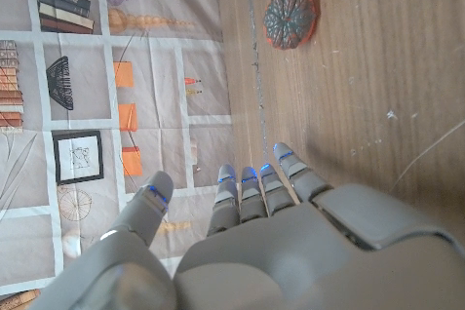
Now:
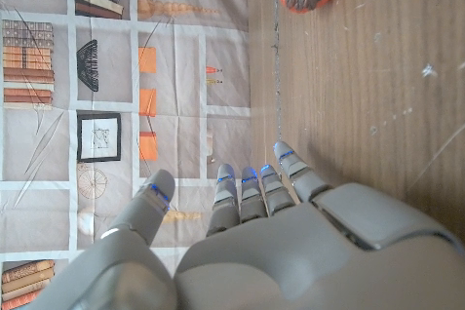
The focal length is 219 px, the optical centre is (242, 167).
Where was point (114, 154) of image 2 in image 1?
[96, 172]
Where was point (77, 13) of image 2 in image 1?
[43, 29]
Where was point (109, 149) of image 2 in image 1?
[91, 168]
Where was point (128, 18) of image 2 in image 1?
[99, 32]
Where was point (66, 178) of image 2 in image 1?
[46, 203]
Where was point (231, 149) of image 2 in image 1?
[215, 157]
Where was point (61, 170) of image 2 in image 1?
[40, 194]
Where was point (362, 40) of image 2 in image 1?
[338, 79]
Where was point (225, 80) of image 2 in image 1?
[204, 90]
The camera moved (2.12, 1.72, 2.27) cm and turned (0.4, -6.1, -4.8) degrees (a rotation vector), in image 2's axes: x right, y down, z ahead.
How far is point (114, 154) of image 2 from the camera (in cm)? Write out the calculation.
Match in image 1: (96, 172)
Lens distortion: small
Without the rotation = (96, 172) rotated by (-0.4, 6.1, 4.8) degrees = (128, 163)
Shift in x = 128 − 114 = 14 px
Pixels from centre = 128 − 242 = -114 px
Depth = (focal length × move right − pixels from centre × move ahead) / shift = (219 × 2.12 − (-114) × 2.27) / 14 = (464.28 − (-258.78)) / 14 = 723.06 / 14 = 51.6 cm
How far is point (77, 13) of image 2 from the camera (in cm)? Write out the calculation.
Match in image 1: (43, 29)
Lens distortion: small, but non-square pixels can throw off triangulation
Depth ≈ 50.4 cm
